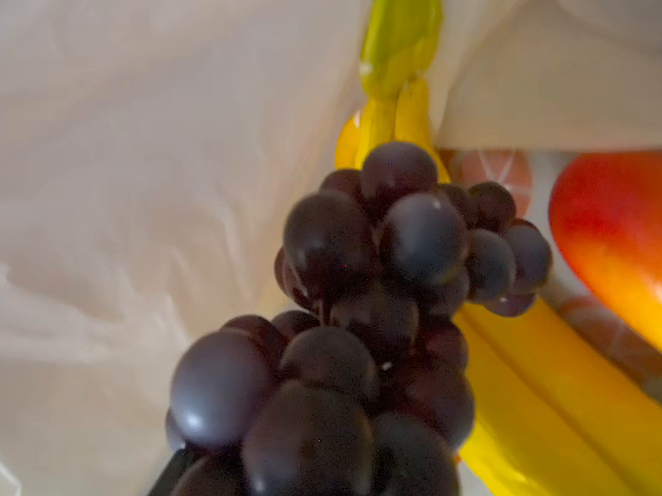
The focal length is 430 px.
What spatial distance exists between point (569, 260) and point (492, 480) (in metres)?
0.081

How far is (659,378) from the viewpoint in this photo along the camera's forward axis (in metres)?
0.181

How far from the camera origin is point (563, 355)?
16.8 centimetres

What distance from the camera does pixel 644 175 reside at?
0.499 ft

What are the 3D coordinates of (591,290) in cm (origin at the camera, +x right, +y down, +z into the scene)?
(9.6, 1.4, 16.9)

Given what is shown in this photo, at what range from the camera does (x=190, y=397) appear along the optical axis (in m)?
0.072

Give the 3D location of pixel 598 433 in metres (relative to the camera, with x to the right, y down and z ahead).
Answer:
(0.091, 0.059, 0.159)

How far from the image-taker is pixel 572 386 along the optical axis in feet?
0.541

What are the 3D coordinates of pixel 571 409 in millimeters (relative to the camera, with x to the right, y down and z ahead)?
(85, 53, 163)

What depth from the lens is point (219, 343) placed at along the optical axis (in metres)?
0.076

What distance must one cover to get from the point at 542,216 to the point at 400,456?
16.1 centimetres

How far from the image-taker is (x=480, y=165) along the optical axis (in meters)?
0.210

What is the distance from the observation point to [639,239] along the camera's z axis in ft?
0.485

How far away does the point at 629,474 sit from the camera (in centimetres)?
15.3
